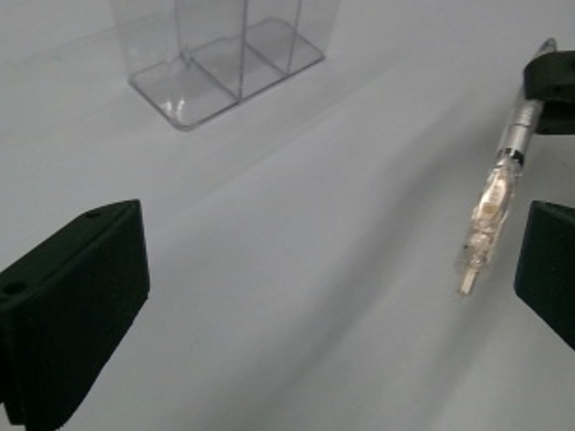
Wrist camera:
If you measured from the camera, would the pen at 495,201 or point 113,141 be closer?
The pen at 495,201 sits closer.
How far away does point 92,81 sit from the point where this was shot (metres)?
Point 92,81 sits about 0.250 m away.
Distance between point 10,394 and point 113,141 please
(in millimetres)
My estimate is 186 mm.
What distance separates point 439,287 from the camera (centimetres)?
Point 439,287 sits about 20.1 cm away.
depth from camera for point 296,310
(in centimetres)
Roughly 18.5 cm from the viewpoint.
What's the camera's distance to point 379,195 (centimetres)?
22.8 cm, roughly.
